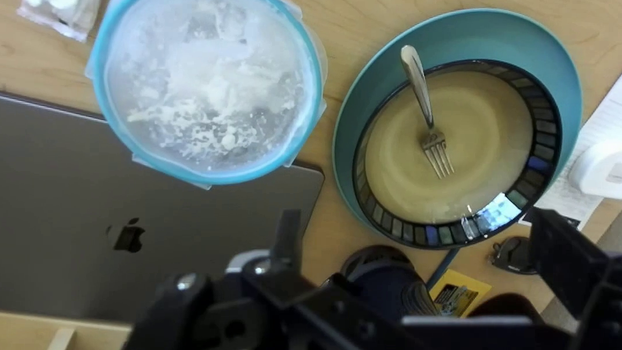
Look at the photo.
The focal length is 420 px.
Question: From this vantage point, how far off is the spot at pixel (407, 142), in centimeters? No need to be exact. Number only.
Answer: 43

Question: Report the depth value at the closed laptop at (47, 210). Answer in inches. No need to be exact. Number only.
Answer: 17

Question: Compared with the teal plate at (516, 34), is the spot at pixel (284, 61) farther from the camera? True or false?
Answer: False.

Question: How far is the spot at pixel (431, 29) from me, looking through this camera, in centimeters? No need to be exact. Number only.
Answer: 38

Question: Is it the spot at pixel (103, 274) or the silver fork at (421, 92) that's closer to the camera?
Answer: silver fork at (421, 92)

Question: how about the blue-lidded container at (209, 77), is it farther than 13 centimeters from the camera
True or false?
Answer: True.

